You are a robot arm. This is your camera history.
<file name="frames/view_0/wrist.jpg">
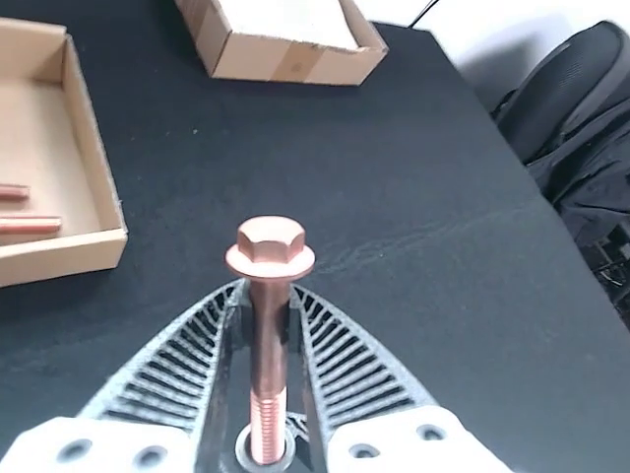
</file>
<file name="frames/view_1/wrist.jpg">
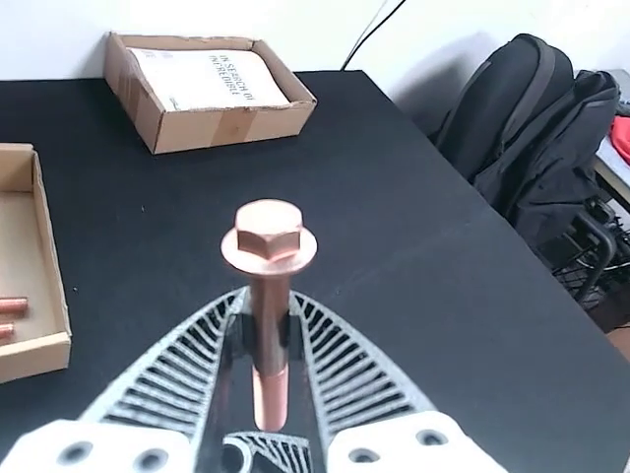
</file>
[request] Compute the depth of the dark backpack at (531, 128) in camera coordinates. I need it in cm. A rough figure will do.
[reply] 86
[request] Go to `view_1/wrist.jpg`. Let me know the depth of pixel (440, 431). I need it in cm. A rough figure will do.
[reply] 8
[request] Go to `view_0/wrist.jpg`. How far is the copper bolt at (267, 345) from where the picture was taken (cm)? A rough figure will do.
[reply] 12
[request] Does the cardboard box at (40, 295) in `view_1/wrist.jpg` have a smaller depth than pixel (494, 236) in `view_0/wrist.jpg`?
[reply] yes
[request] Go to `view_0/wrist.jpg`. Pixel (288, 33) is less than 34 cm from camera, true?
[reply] no
